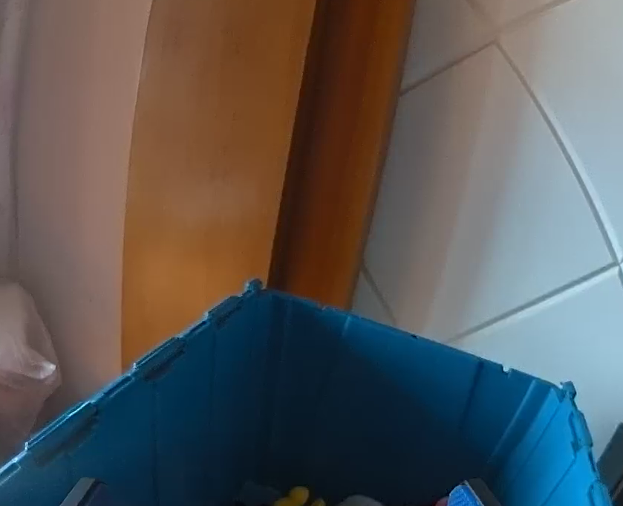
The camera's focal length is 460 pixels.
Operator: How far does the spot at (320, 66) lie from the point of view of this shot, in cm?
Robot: about 67.7cm
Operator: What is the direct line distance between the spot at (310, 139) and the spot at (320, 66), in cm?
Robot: about 12.0cm
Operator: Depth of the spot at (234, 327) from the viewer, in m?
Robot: about 0.476m
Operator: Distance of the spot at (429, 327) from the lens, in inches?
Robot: about 31.9in
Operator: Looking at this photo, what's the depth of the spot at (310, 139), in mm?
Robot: about 709mm
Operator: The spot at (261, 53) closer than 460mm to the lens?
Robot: no
